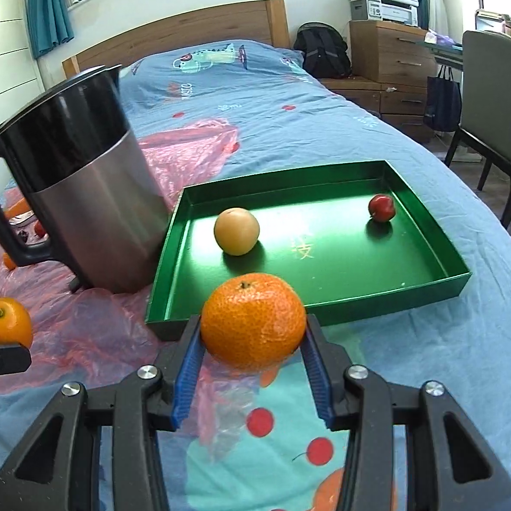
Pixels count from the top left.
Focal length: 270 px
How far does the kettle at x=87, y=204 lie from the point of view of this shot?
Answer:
Roughly 206 mm from the viewpoint.
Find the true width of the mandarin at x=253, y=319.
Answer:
41 mm wide.
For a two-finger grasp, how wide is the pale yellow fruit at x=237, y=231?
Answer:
The pale yellow fruit at x=237, y=231: about 49 mm.
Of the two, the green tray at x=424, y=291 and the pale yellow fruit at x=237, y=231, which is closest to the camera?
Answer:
The green tray is closer to the camera.
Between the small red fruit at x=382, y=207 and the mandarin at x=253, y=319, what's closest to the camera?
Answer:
the mandarin
